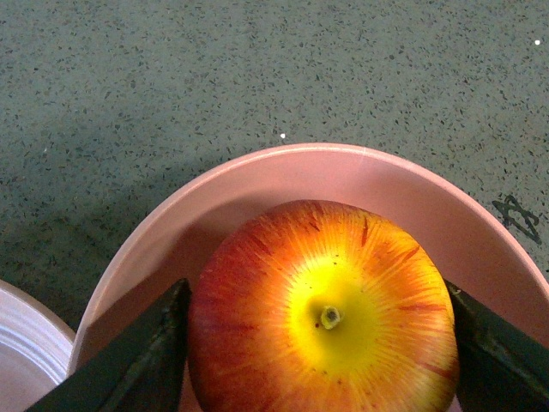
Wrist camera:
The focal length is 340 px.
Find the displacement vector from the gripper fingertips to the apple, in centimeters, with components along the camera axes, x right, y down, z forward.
(0.2, 0.1, -2.4)

